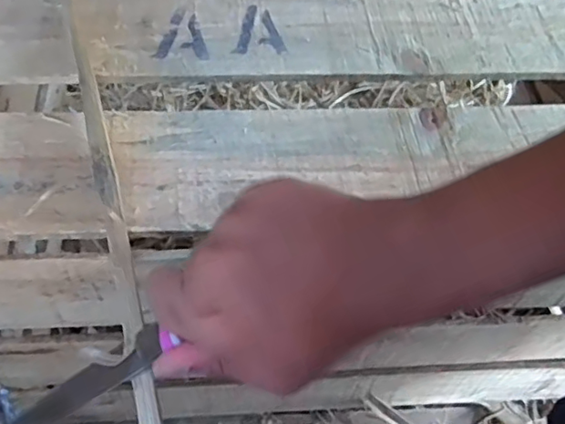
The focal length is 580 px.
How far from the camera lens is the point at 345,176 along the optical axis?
364 millimetres

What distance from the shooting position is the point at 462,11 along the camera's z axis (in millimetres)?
465

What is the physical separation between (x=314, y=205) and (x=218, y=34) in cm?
22.0

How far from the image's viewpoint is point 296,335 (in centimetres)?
25.4

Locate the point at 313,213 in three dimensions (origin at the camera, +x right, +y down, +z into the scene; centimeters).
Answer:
(1.2, 0.1, 25.5)

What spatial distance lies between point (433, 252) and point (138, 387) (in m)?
0.147

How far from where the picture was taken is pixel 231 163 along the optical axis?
14.23 inches

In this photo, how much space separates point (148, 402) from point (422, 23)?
0.342 meters

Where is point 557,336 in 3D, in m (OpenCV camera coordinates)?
(0.229, 0.104, 0.505)

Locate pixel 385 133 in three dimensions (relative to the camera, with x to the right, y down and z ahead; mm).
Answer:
(66, -52, 386)

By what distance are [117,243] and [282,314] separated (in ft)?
0.350

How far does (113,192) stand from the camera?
322 millimetres

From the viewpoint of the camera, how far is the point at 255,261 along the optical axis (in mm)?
248

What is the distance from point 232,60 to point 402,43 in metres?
0.127

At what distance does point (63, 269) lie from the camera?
0.342 meters

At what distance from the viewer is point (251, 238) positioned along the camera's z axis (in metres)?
0.251

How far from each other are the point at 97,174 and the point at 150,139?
51 millimetres

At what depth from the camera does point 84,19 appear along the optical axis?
41.6 centimetres
